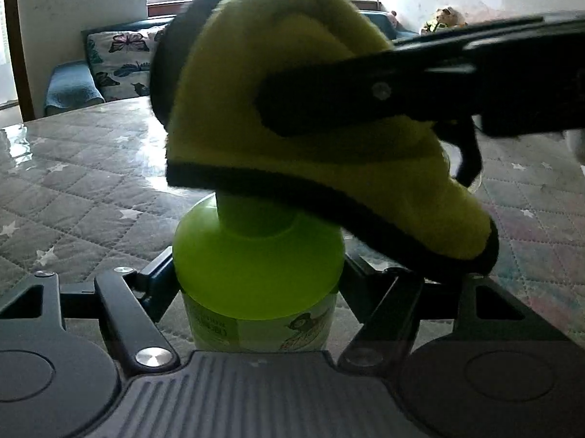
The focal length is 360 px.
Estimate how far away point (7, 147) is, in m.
0.43
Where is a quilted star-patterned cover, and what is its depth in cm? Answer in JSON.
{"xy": [16, 194], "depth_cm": 32.3}
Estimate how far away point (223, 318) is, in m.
0.10
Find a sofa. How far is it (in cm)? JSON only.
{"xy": [113, 64], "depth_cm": 162.6}
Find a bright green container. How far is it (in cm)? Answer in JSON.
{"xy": [258, 262], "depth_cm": 10.5}
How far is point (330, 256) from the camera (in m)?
0.11
